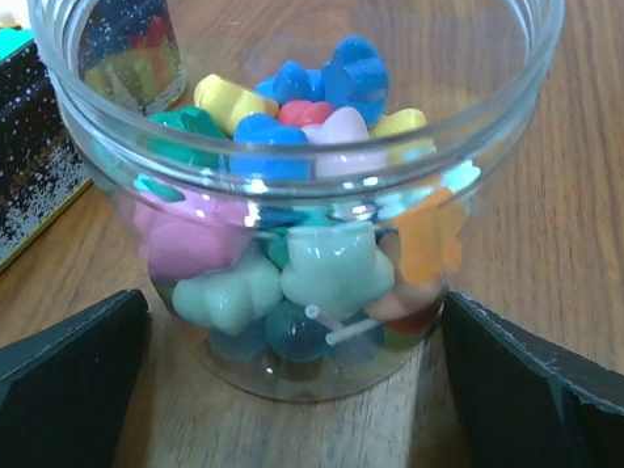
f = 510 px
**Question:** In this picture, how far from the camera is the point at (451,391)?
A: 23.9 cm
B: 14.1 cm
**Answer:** B: 14.1 cm

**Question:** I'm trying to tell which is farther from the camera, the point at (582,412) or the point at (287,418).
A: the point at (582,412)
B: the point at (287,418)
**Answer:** B: the point at (287,418)

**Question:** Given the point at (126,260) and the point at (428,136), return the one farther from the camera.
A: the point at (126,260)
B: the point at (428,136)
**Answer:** A: the point at (126,260)

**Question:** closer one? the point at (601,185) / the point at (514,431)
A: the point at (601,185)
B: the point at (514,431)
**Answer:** B: the point at (514,431)

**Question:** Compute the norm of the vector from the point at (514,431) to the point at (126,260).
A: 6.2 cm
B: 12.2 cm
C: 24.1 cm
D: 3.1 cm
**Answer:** B: 12.2 cm

